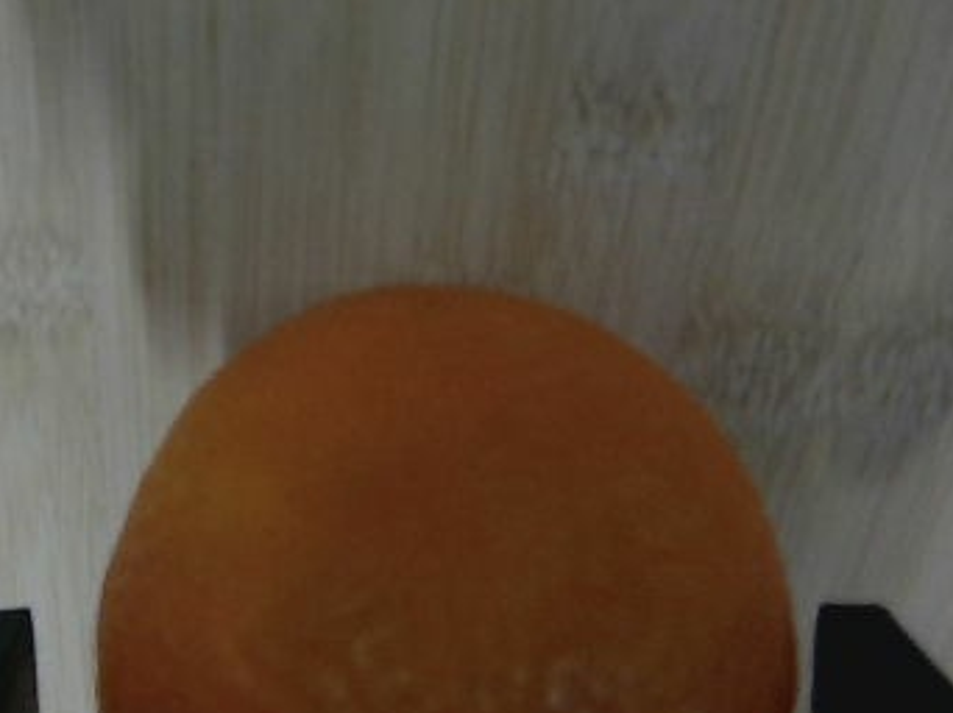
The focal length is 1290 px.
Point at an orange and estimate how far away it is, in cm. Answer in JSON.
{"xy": [447, 586], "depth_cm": 11.2}
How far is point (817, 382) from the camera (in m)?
0.164
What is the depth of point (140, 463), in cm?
18.0
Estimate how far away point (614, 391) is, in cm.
13.3
